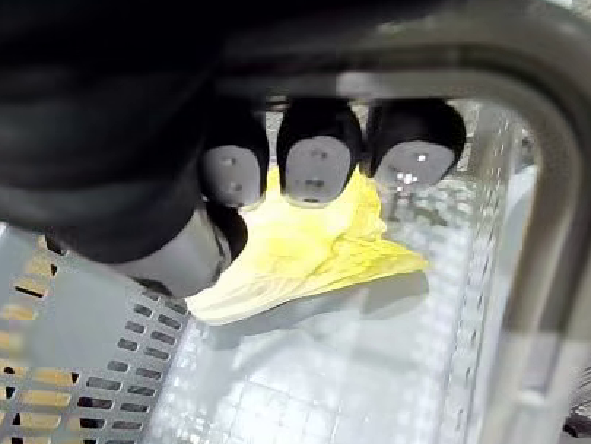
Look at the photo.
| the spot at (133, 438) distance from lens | 33cm |
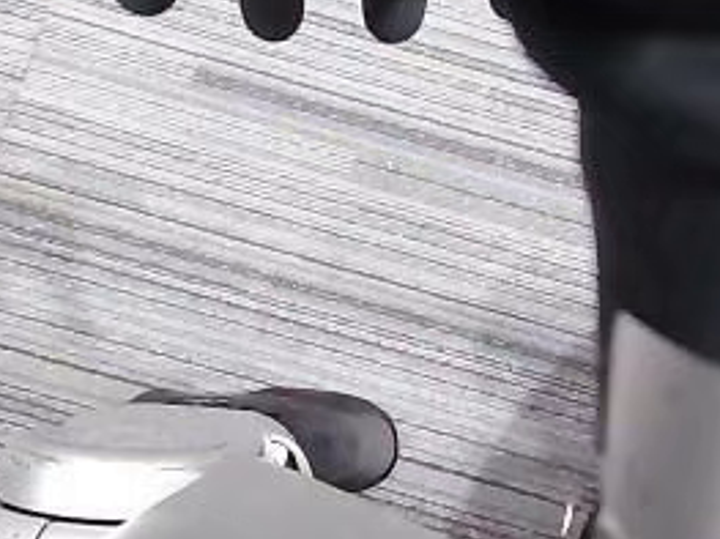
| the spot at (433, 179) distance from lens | 58cm |
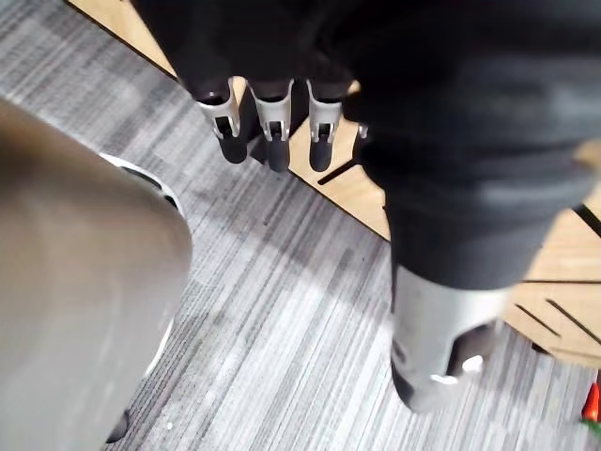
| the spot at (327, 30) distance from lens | 6cm |
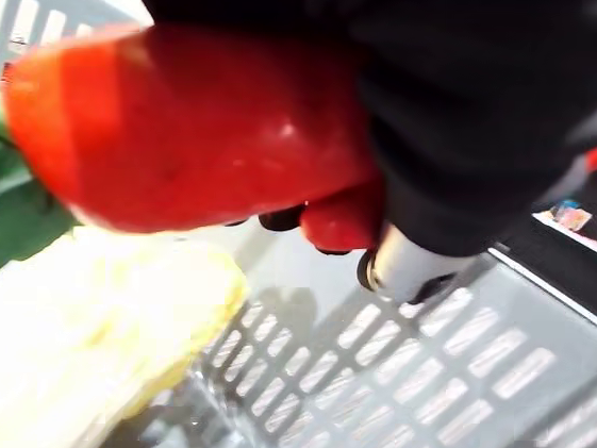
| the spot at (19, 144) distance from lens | 7cm |
